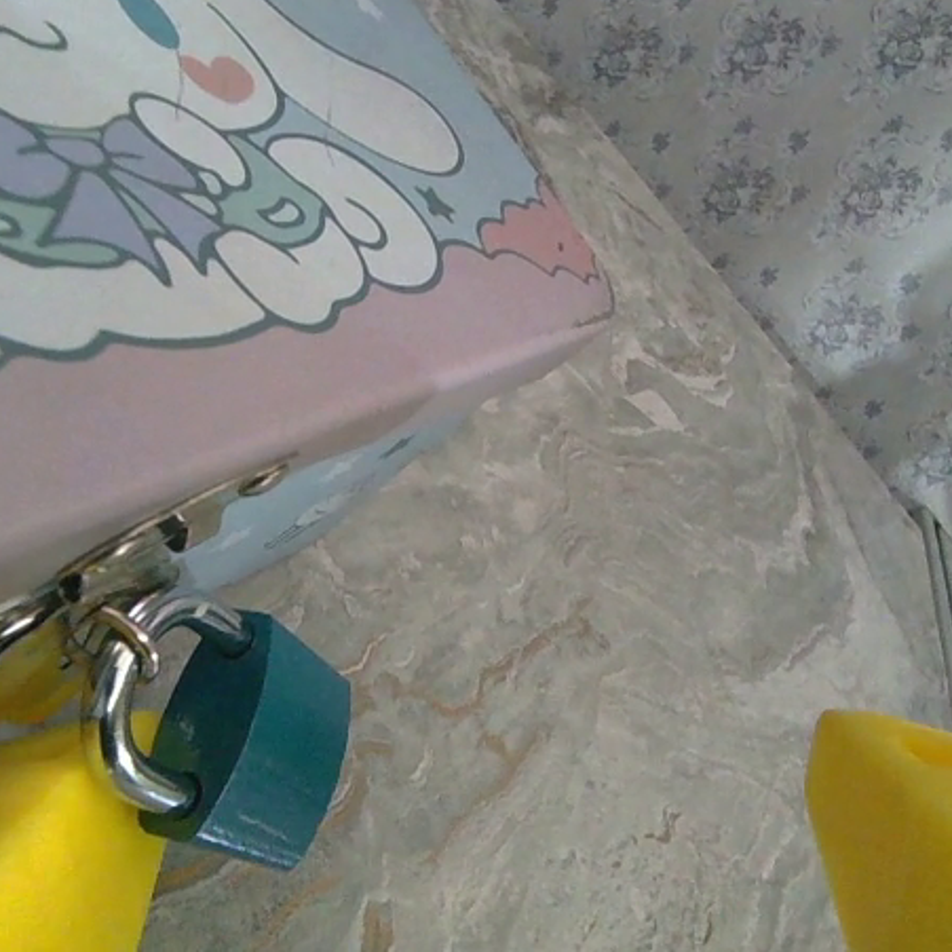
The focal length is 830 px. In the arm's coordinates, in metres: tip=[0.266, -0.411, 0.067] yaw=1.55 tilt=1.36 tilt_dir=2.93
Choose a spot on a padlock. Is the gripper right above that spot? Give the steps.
Padlock: at (260, 731)
Spot straight below the gripper: (256, 882)
Offset right in the picture ≈ -0.026 m
Offset up in the picture ≈ -0.005 m, ignoring height (the point only appears above the landing spot because of the viewpoint)
Picture right, in the arm's axes = (cos(yaw), sin(yaw)) = (cos(1.55), sin(1.55)) = (0.021, 1.000)
Picture up, in the arm's axes = (-sin(yaw), cos(yaw)) = (-1.000, 0.021)
Move = offset right × picture right + offset up × picture up = -0.026 × (0.021, 1.000) + (-0.005) × (-1.000, 0.021) = (0.004, -0.026) m
Goal = tip + move = (0.266, -0.411) + (0.004, -0.026) = (0.270, -0.437) m
Length of the move = √(0.004² + (-0.026)²) = 0.026 m
Lined up (within 0.02 m)? 0.026 ≥ 0.02, so no
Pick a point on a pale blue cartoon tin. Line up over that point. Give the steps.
Pale blue cartoon tin: at (150, 256)
Spot straight below the gripper: (256, 882)
Offset right in the picture ≈ -0.058 m
Offset up in the picture ≈ 0.004 m
Picture right, in the arm's axes = (cos(yaw), sin(yaw)) = (cos(1.55), sin(1.55)) = (0.021, 1.000)
Picture up, in the arm's axes = (-sin(yaw), cos(yaw)) = (-1.000, 0.021)
Move = offset right × picture right + offset up × picture up = -0.058 × (0.021, 1.000) + 0.004 × (-1.000, 0.021) = (-0.005, -0.058) m
Goal = tip + move = (0.266, -0.411) + (-0.005, -0.058) = (0.261, -0.469) m
Length of the move = √((-0.005)² + (-0.058)²) = 0.058 m
Lined up already (within 0.02 m)? 0.058 ≥ 0.02, so no
